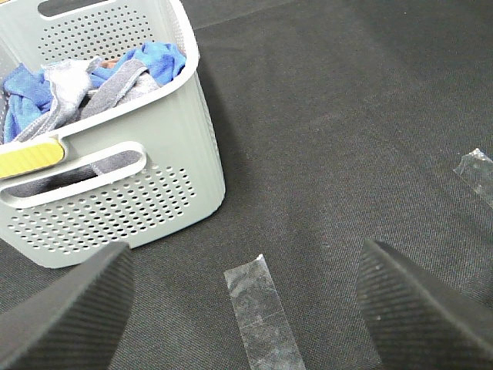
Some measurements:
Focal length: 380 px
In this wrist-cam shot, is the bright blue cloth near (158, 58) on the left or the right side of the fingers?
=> Going by the photo, left.
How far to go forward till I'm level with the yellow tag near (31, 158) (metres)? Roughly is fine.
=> About 0.17m, forward only.
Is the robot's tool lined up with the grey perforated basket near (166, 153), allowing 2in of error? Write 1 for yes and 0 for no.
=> 0
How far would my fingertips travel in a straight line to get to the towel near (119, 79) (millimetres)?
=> roughly 330mm
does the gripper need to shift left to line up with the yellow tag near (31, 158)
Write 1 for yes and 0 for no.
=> 1
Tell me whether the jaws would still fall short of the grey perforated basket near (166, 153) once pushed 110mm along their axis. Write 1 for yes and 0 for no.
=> 1
